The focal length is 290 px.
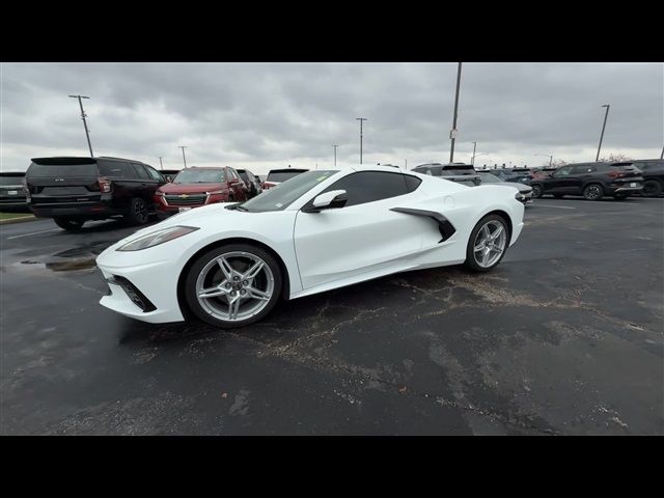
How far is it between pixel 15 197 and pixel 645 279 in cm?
1571

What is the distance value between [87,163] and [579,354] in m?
8.90

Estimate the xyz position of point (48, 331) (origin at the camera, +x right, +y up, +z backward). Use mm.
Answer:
(-2424, -705, -2502)

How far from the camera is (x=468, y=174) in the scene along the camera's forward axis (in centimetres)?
1050

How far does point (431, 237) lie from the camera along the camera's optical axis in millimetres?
3125

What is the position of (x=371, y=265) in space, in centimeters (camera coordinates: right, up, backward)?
(38, -15, -282)

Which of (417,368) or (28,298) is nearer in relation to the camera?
(417,368)

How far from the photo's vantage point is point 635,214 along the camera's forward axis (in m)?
8.78

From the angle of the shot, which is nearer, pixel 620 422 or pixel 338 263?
pixel 620 422

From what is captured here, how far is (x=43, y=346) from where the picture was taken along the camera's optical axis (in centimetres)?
228

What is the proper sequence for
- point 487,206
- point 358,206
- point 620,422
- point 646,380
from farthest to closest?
point 487,206
point 358,206
point 646,380
point 620,422

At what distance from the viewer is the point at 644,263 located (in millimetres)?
4086

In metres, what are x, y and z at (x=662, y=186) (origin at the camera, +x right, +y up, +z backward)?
(16.45, 3.12, -14.58)

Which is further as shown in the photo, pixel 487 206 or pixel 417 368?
pixel 487 206

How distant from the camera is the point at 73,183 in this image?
20.6 feet

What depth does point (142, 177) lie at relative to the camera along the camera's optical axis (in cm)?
810

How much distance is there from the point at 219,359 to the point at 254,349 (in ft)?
0.82

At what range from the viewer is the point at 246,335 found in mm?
2369

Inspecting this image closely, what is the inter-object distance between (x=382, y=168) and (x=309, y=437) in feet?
8.51

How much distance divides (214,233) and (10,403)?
1.49 meters

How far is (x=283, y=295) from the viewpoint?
8.51 feet

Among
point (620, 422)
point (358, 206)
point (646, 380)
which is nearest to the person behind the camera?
point (620, 422)

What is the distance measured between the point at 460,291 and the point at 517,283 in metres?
0.77
